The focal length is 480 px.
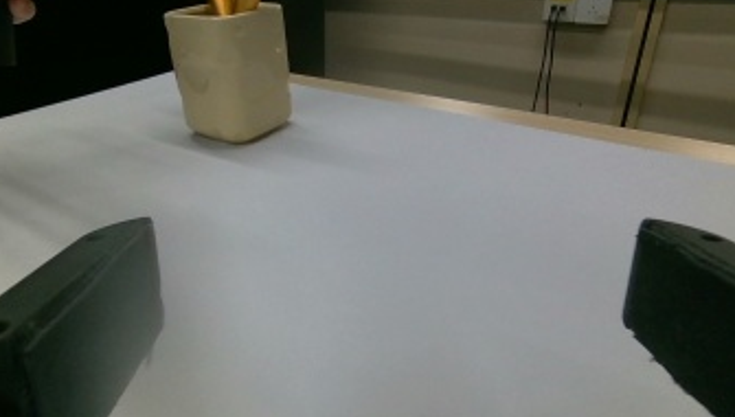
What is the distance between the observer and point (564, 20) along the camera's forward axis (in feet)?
4.33

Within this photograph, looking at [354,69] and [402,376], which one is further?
[354,69]

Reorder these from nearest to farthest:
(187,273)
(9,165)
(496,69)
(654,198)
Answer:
(187,273), (654,198), (9,165), (496,69)

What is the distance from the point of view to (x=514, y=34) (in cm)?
141.4

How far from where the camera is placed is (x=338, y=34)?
5.609 ft

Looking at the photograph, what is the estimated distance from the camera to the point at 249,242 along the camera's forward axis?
0.935 ft

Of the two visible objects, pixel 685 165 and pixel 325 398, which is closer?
pixel 325 398

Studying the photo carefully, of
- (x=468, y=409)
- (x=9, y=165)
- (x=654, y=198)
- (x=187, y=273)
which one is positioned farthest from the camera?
(x=9, y=165)

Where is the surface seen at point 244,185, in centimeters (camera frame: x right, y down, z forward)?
(-9.2, -1.7, 35.2)

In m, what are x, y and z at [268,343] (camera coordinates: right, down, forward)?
(-0.045, 0.061, 0.215)

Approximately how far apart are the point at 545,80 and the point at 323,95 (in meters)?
1.09

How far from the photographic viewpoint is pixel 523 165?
1.211ft

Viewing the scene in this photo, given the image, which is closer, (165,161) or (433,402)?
(433,402)

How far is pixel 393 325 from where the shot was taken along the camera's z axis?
223mm

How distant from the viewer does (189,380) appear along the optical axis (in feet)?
0.65

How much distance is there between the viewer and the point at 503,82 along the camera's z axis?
149.6cm

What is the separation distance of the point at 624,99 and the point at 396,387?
1.41 m

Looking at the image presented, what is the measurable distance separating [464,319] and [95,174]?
312 millimetres

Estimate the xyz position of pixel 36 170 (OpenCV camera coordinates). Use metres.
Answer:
(-0.277, -0.032, 0.384)

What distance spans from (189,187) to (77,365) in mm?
302

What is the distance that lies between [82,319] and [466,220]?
258 millimetres

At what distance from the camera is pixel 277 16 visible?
400mm

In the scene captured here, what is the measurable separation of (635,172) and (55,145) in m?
0.49
